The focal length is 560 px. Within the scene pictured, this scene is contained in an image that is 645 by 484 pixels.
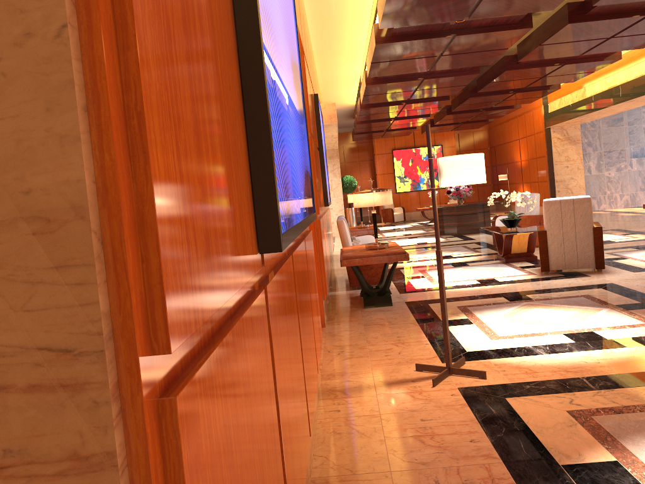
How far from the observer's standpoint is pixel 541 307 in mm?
5358

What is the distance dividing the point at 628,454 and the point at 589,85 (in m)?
14.1

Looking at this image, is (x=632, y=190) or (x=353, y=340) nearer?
(x=353, y=340)

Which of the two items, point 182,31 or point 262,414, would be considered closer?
point 182,31

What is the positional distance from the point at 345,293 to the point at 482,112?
11156 mm

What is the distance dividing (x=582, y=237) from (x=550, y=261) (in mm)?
475

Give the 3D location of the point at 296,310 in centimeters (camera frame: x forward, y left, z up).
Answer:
(219, 10, -36)

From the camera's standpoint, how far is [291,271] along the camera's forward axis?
6.92 ft

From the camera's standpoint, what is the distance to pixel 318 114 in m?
7.15

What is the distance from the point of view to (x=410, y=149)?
871 inches

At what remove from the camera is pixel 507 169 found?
66.7 feet

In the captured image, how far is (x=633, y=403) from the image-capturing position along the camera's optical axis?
9.77 feet

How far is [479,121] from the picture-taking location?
62.7 ft

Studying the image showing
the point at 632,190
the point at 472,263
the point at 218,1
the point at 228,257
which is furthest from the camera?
the point at 632,190

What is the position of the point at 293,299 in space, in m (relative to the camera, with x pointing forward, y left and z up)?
(2.08, 0.11, -0.30)

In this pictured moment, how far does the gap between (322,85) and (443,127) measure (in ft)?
21.4

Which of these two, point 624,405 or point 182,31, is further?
point 624,405

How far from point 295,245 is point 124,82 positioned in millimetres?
2019

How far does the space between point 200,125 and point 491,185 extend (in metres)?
24.7

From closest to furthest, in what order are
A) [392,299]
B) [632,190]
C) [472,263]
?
[392,299] → [472,263] → [632,190]

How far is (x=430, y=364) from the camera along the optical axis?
3.95m

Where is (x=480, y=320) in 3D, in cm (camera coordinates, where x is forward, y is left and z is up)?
(507, -144, -92)

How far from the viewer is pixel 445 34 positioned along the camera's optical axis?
7.69 meters
